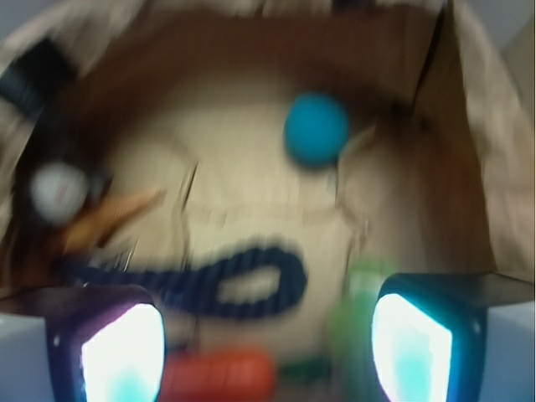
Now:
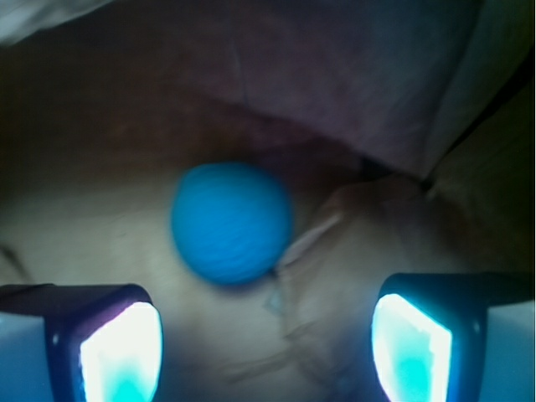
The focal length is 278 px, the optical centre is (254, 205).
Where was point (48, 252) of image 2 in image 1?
[208, 143]
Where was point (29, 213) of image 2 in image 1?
[195, 121]
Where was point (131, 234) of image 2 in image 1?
[254, 136]
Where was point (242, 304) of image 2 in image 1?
[314, 178]
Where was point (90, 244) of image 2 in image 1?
[232, 141]
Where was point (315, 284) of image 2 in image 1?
[355, 171]
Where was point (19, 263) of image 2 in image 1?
[191, 148]
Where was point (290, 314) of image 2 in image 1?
[340, 185]
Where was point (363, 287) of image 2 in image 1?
[383, 175]
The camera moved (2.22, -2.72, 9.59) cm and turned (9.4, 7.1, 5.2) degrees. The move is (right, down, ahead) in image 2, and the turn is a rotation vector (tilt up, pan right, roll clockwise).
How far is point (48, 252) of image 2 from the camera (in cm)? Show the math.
Same point in image 1: (208, 143)
Lens distortion: too large to triangulate
Depth ~ 10.8 cm
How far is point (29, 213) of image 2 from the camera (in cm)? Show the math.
Same point in image 1: (195, 121)
Lens distortion: too large to triangulate
Depth ~ 11.3 cm
